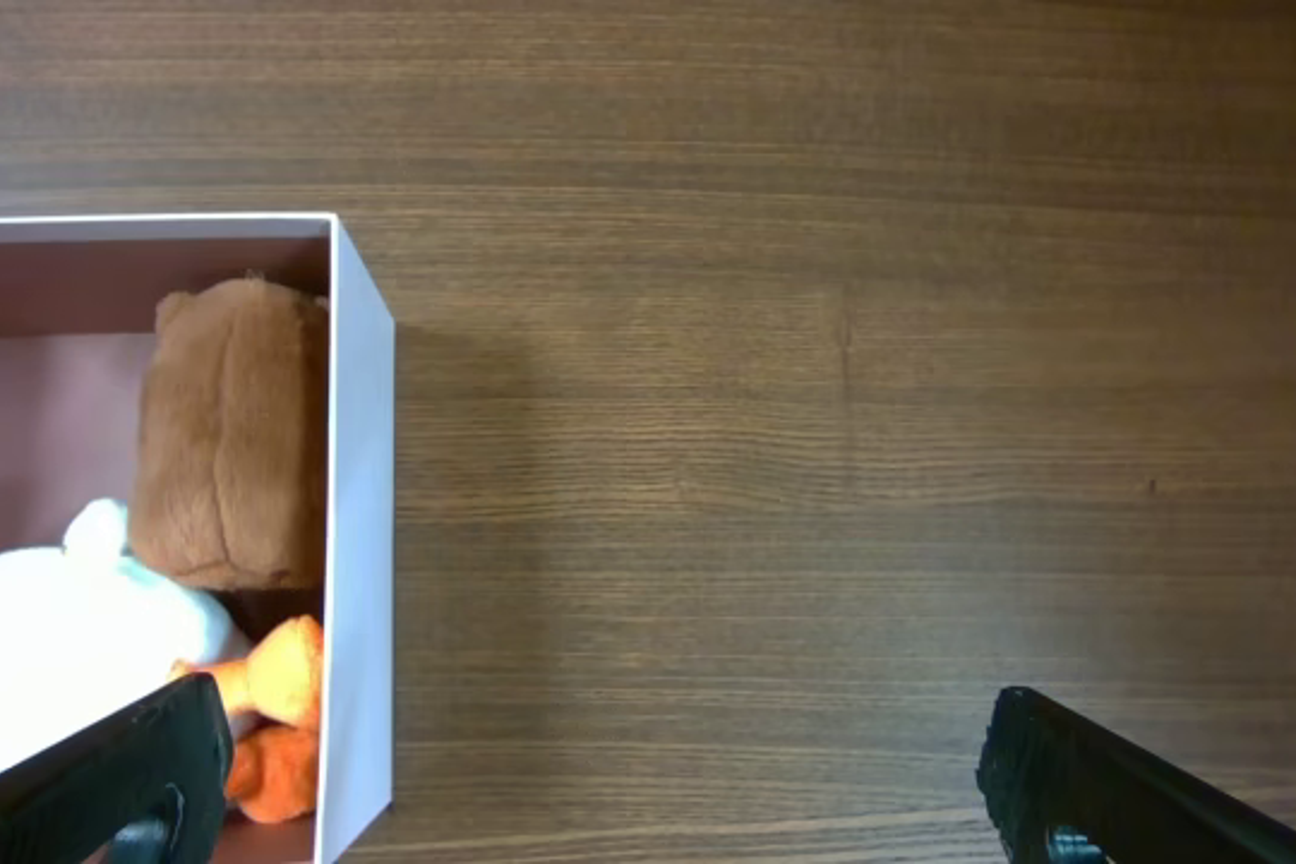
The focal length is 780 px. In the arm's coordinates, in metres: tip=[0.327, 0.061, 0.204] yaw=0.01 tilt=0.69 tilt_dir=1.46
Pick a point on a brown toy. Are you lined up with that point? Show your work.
Brown toy: pixel (229, 502)
Spot straight below the gripper: (567, 660)
Offset right in the image ≈ -0.108 m
Offset up in the image ≈ 0.048 m
Image right, in the arm's axes = (cos(yaw), sin(yaw)) = (cos(0.01), sin(0.01)) = (1.000, 0.010)
Image up, in the arm's axes = (-sin(yaw), cos(yaw)) = (-0.010, 1.000)
Move = offset right × image right + offset up × image up = -0.108 × (1.000, 0.010) + 0.048 × (-0.010, 1.000) = (-0.108, 0.047) m
Goal = tip + move = (0.327, 0.061) + (-0.108, 0.047) = (0.219, 0.108) m
Distance to move = √((-0.108)² + 0.047²) = 0.118 m
Lined up (within 0.02 m)? 0.118 ≥ 0.02, so no
